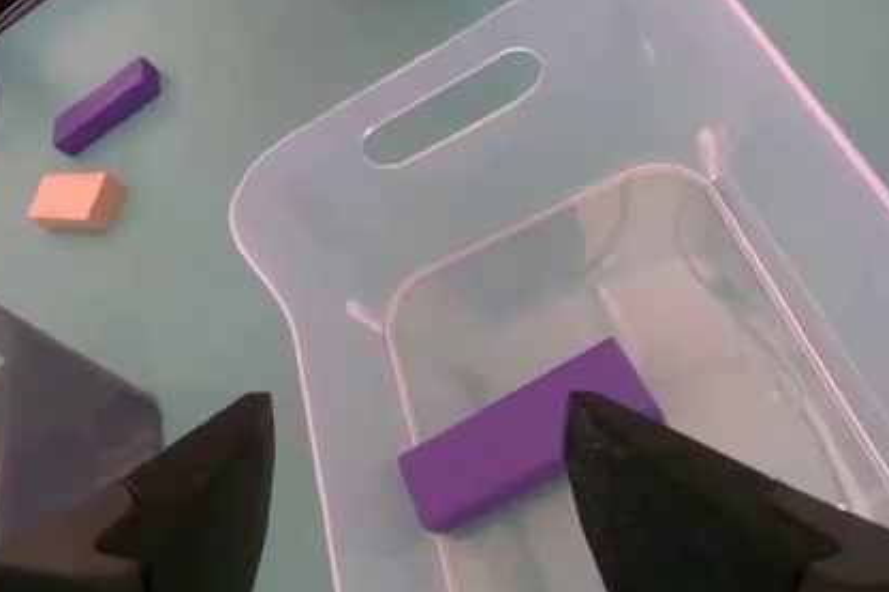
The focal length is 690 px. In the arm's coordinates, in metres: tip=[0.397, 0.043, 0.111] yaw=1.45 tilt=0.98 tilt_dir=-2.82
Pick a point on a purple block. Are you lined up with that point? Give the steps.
Purple block: at (537, 432)
Where the gripper would land if lowered vertically: (603, 529)
Error right in the picture: about -0.010 m
Error up in the picture: about 0.024 m
Picture right, in the arm's axes = (cos(yaw), sin(yaw)) = (cos(1.45), sin(1.45)) = (0.121, 0.993)
Picture up, in the arm's axes = (-sin(yaw), cos(yaw)) = (-0.993, 0.121)
Move = error right * picture right + error up * picture up = -0.010 * (0.121, 0.993) + 0.024 * (-0.993, 0.121) = (-0.025, -0.007) m
Goal = tip + move = (0.397, 0.043) + (-0.025, -0.007) = (0.372, 0.036) m
Distance to move = sqrt((-0.025)^2 + (-0.007)^2) = 0.026 m
Lined up (within 0.02 m)? 0.026 >= 0.02, so no
